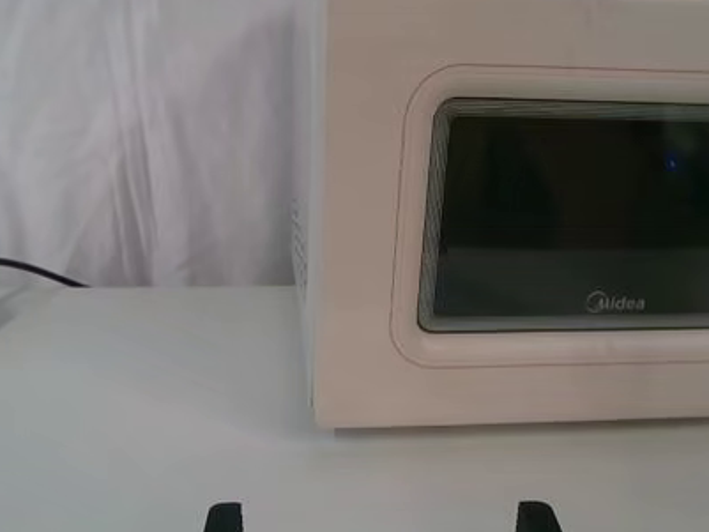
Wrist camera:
Prompt: Depth estimate for the spot at pixel 379,216, please. In centimeters, please. Reply in plain English.
Response: The spot at pixel 379,216 lies at roughly 35.1 cm from the camera.

Prompt: Say whether the spot at pixel 99,327 is located less than 100 cm from the camera that shot this. Return a boolean.
Response: True

Prompt: does the spot at pixel 603,68 exceed 27 cm in distance from the camera
Return a boolean.
Response: True

